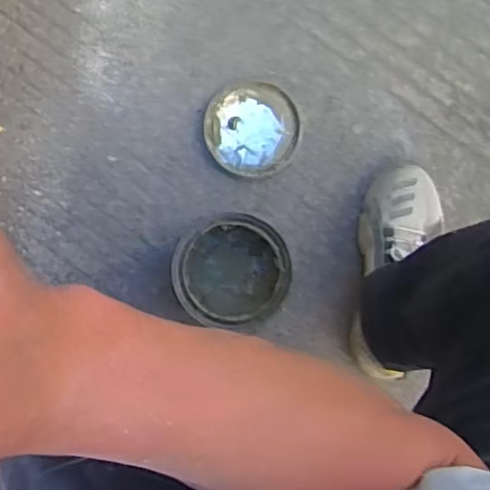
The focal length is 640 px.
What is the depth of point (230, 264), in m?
0.728
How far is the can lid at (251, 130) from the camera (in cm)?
79.7
